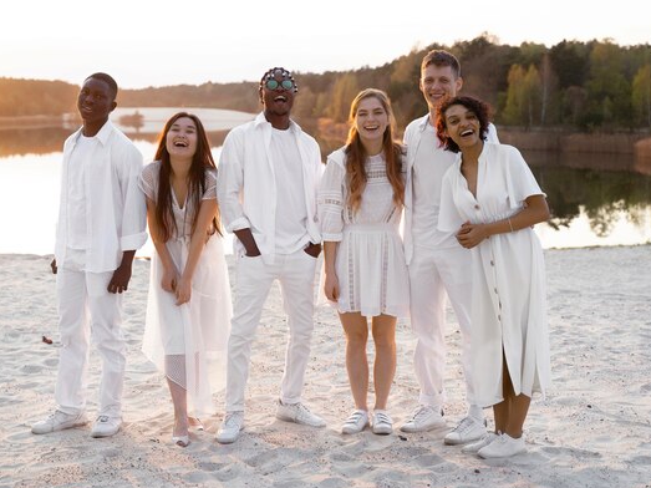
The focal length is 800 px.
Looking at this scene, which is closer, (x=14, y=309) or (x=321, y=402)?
(x=321, y=402)

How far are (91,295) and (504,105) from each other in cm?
5926

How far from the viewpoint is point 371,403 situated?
5.83 meters

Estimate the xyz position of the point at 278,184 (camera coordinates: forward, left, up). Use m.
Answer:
(5.01, 0.29, 0.37)

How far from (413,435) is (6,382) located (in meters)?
3.35

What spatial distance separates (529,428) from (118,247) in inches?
113

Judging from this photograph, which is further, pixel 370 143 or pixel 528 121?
pixel 528 121

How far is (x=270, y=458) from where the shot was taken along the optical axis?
470cm

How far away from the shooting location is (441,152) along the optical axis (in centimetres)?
491

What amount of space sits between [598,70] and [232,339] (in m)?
59.9

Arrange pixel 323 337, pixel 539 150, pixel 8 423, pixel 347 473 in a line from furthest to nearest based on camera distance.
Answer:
1. pixel 539 150
2. pixel 323 337
3. pixel 8 423
4. pixel 347 473

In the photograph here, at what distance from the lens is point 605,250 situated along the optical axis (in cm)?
1450

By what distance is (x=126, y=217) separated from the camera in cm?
489

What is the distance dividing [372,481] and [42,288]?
7.21 m

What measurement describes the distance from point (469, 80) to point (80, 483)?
6307 centimetres

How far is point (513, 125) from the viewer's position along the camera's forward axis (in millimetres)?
56996

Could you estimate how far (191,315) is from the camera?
5039 mm

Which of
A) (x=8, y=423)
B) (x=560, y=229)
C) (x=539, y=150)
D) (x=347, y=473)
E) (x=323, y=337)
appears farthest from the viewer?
(x=539, y=150)

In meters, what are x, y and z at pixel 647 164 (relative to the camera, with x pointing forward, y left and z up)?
(38.78, -15.52, 3.81)

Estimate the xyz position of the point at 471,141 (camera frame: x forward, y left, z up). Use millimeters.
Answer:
(4558, -825, 582)

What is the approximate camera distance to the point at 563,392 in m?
6.10

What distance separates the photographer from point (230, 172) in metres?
4.94
